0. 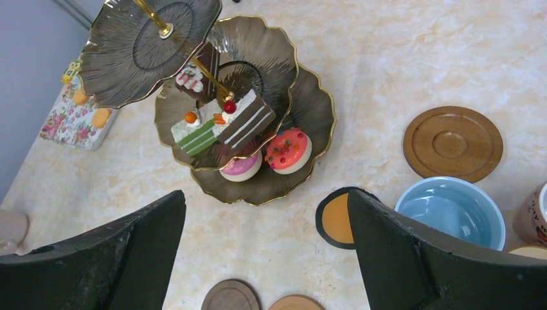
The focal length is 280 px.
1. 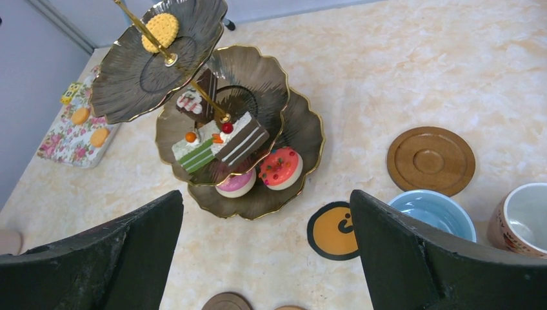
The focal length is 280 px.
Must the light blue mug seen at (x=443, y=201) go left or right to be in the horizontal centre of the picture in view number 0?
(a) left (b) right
(a) left
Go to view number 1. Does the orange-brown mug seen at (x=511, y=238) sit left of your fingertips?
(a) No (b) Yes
(a) No
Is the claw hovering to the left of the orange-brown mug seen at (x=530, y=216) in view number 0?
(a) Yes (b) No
(a) Yes
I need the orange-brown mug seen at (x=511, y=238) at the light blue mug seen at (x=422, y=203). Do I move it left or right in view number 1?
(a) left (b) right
(a) left
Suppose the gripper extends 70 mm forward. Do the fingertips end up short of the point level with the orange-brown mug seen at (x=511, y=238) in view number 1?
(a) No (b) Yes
(a) No
